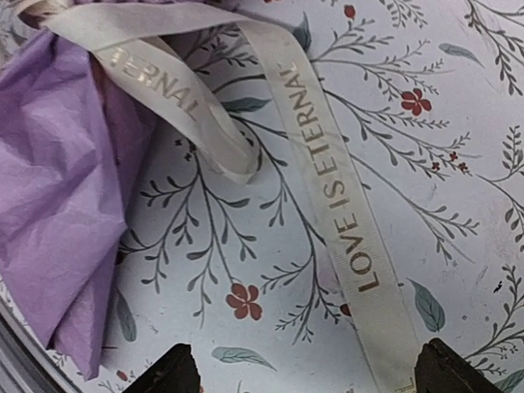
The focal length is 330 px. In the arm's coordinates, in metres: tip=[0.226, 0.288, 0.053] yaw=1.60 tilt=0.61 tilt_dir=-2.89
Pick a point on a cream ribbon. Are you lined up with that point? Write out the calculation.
Cream ribbon: at (121, 33)
Where the gripper would land if it went straight down: (322, 326)
Error right in the image ~ -0.073 m
Error up in the image ~ 0.121 m
Image right, in the arm's axes = (cos(yaw), sin(yaw)) = (cos(1.60), sin(1.60)) = (-0.029, 1.000)
Image up, in the arm's axes = (-sin(yaw), cos(yaw)) = (-1.000, -0.029)
Move = error right * image right + error up * image up = -0.073 * (-0.029, 1.000) + 0.121 * (-1.000, -0.029) = (-0.119, -0.077) m
Target = tip + move = (0.226, 0.288) + (-0.119, -0.077) = (0.107, 0.211) m
Distance to move = sqrt((-0.119)**2 + (-0.077)**2) = 0.142 m
Lined up (within 0.02 m)? 0.142 >= 0.02, so no
